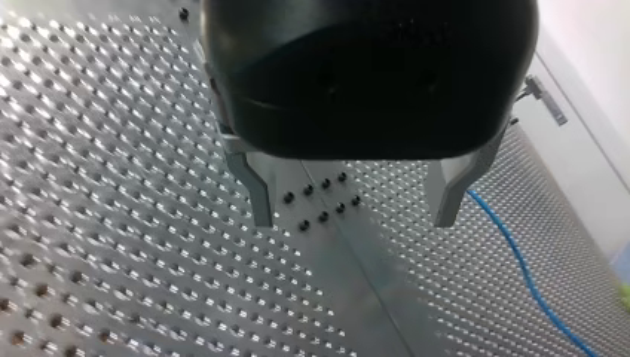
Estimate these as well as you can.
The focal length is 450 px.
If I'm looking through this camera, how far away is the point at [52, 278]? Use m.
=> 0.265 meters
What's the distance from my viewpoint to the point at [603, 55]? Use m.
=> 1.294 meters
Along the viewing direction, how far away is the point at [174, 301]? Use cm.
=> 30.7 centimeters
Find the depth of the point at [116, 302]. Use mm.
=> 283 millimeters
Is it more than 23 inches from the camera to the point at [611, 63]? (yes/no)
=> yes
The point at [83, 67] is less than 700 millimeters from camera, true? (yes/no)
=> yes
